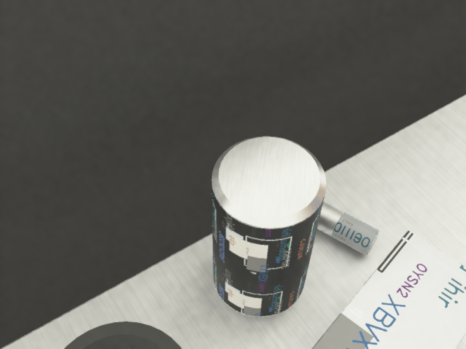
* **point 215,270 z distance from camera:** 42.2 cm.
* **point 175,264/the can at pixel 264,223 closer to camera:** The can at pixel 264,223.
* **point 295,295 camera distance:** 42.7 cm.
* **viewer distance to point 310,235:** 37.0 cm.
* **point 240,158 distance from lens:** 36.6 cm.
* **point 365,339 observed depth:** 35.2 cm.
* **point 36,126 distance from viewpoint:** 47.3 cm.
